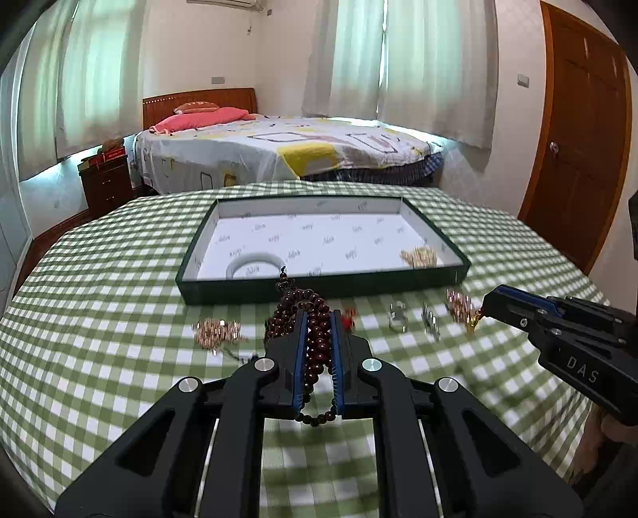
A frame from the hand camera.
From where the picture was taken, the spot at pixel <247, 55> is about 2095 millimeters away.
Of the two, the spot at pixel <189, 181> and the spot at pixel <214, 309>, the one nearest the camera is the spot at pixel <214, 309>.
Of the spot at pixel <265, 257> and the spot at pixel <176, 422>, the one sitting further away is the spot at pixel <265, 257>.
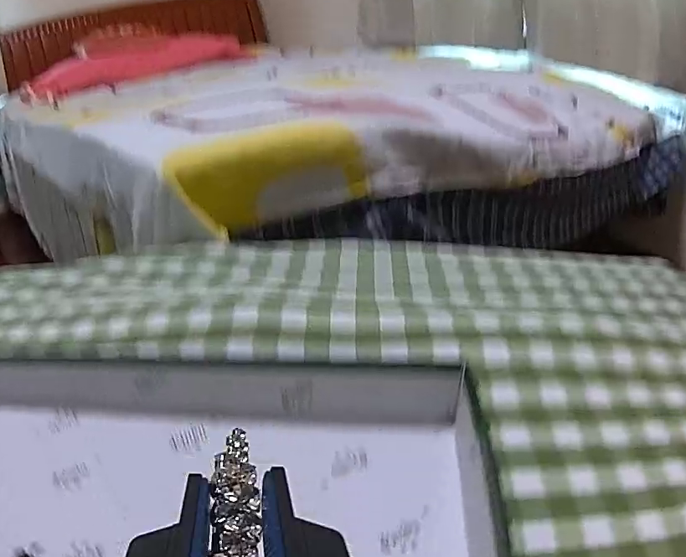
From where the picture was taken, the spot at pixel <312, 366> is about 229 millimeters away.
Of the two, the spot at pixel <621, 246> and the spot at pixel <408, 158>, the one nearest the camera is the spot at pixel <408, 158>.
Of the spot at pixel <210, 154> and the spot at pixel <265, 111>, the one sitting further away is the spot at pixel <265, 111>.
